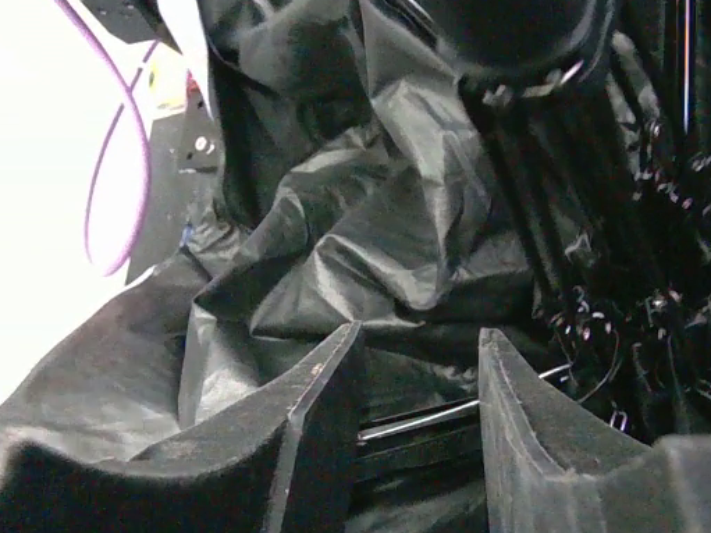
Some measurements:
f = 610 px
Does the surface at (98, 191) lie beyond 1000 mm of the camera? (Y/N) N.
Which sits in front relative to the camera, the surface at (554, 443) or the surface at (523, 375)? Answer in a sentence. Out of the surface at (554, 443) and the surface at (523, 375), closest to the camera is the surface at (554, 443).
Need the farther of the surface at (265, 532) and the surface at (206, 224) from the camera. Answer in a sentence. From the camera's viewpoint, the farther of the surface at (265, 532) and the surface at (206, 224) is the surface at (206, 224).
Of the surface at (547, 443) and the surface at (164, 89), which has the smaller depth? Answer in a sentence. Of the surface at (547, 443) and the surface at (164, 89), the shallower in depth is the surface at (547, 443).
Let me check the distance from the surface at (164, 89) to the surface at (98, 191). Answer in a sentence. The distance of the surface at (164, 89) from the surface at (98, 191) is about 100 mm.
